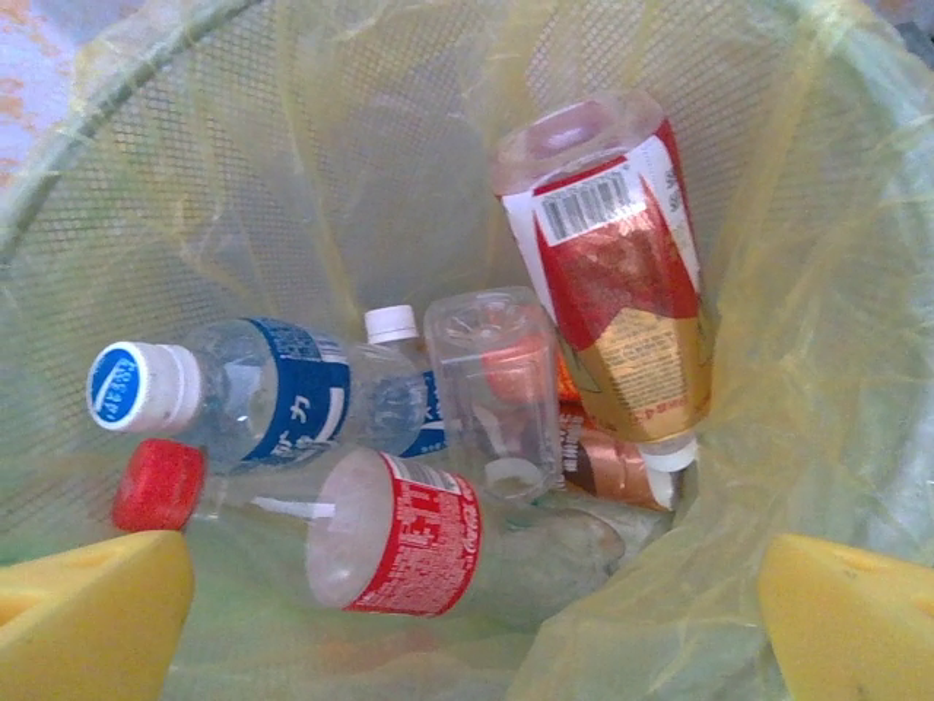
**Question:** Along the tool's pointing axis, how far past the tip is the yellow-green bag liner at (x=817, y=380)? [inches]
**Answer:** Approx. 2.5 inches.

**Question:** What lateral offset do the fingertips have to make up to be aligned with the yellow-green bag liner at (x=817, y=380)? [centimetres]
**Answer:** 9.1 centimetres right.

